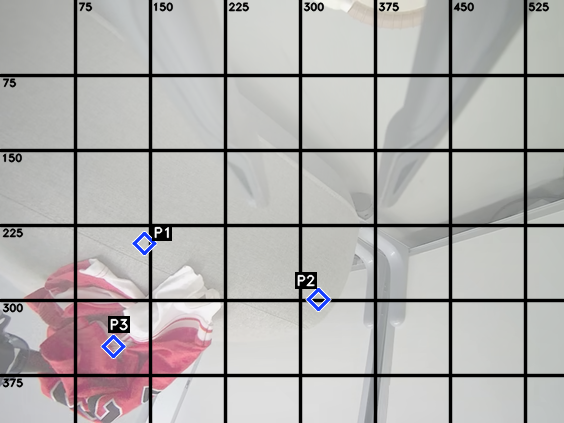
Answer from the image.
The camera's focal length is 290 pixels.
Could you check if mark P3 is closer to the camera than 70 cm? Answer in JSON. {"result": true}
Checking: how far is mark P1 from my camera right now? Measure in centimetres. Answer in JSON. {"result_cm": 31.5}
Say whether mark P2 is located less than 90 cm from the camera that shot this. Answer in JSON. {"result": true}
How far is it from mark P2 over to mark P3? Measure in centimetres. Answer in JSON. {"result_cm": 26.0}
